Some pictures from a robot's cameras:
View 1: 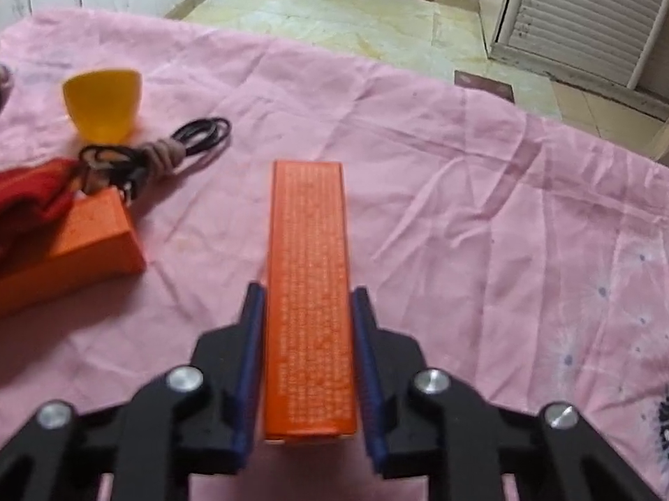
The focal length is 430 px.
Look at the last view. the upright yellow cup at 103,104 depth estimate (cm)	18.2
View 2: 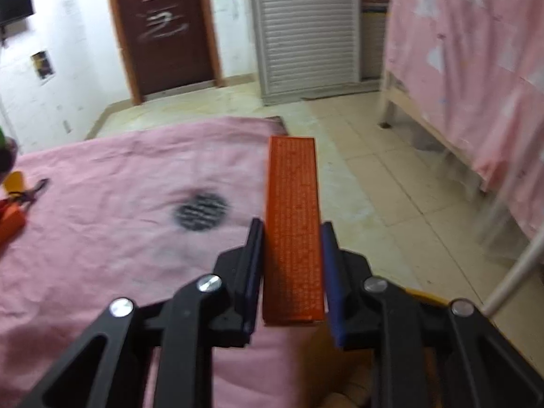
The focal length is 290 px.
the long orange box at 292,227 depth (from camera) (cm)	11.6
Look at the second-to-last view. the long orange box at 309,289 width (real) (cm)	2.4
